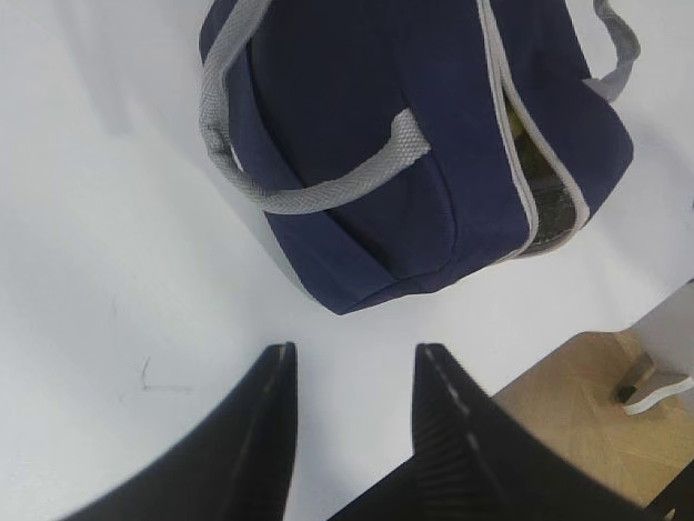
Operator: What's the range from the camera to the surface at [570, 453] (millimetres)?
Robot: 1459 millimetres
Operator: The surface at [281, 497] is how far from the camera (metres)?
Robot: 0.103 metres
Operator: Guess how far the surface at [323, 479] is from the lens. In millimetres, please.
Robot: 406 millimetres
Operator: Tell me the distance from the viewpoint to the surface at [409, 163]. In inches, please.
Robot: 8.8 inches
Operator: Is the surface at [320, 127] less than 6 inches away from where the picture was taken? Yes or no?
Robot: no
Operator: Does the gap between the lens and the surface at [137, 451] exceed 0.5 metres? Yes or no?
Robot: no
